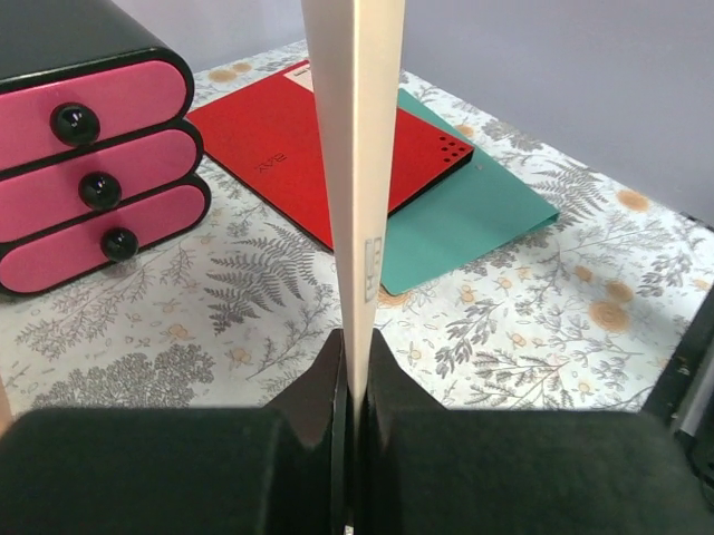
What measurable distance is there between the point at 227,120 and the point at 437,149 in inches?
10.59

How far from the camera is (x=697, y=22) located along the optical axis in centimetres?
55.4

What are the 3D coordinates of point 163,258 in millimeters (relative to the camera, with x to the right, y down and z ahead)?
(-185, -9, 462)

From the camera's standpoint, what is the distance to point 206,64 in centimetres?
72.4

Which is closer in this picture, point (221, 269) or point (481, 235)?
point (221, 269)

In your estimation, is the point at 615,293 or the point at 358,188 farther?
the point at 615,293

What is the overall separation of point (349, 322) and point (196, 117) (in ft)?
1.955

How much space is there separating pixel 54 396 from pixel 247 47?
59.8 centimetres

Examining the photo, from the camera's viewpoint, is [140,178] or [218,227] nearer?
[140,178]

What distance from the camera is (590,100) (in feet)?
2.213

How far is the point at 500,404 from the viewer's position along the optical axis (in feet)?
1.282

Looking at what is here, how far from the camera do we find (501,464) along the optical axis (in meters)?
0.031

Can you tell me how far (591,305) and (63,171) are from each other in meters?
0.482

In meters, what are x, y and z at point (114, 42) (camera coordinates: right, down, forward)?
(-0.179, -0.166, 0.356)

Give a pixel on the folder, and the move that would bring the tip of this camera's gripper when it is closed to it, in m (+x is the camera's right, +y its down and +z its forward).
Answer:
(426, 158), offset (0.082, -0.149, 0.420)

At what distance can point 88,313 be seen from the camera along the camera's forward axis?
0.411m

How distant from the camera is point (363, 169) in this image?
89 millimetres

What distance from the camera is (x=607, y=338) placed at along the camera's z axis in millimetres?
448
